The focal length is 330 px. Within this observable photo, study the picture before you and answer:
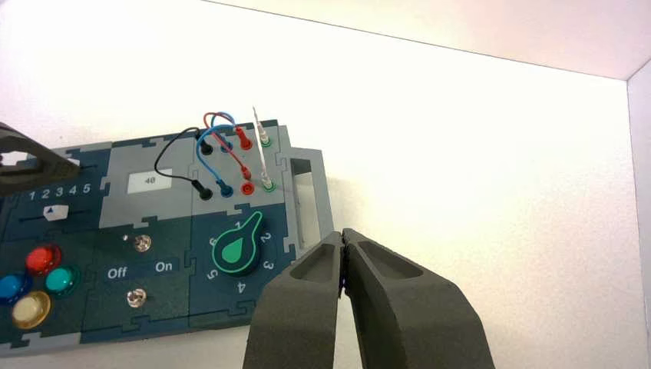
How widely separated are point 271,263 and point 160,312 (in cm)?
11.1

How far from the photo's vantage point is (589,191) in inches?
15.86

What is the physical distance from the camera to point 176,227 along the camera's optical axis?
339mm

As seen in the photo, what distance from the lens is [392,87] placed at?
47.1 centimetres

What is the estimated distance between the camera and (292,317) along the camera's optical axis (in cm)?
7.1

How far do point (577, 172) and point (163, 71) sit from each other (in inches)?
23.35

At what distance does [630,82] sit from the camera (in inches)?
18.56

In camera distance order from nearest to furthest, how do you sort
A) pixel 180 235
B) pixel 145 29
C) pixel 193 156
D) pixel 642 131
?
pixel 180 235 → pixel 193 156 → pixel 642 131 → pixel 145 29

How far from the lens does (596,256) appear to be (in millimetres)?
368

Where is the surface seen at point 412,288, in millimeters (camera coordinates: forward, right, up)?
(82, 23, -26)

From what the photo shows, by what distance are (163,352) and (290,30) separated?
475 millimetres

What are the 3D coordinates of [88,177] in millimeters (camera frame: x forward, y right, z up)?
(368, -264, 10)

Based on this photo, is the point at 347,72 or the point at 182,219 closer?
the point at 182,219

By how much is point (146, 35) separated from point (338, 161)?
0.384 m

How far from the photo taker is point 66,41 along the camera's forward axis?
0.521 m

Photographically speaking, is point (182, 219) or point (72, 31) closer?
point (182, 219)

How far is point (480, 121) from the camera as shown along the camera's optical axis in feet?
1.463

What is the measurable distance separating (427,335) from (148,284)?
31.7 centimetres

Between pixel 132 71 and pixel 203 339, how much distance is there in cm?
40.4

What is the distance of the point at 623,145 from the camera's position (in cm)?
43.1

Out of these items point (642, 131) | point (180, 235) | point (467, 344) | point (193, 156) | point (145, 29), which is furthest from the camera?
point (145, 29)

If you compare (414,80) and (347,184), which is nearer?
(347,184)

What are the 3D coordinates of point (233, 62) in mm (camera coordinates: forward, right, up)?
(495, -132, 188)
